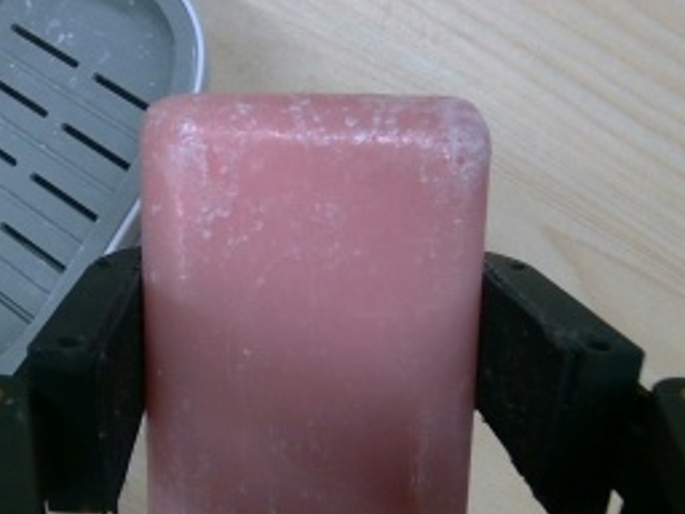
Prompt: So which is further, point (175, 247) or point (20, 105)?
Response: Point (20, 105).

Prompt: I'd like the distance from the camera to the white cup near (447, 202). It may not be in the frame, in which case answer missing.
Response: missing

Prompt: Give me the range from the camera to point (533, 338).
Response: 79 mm.

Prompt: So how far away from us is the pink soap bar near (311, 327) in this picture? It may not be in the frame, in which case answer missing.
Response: 79 mm.

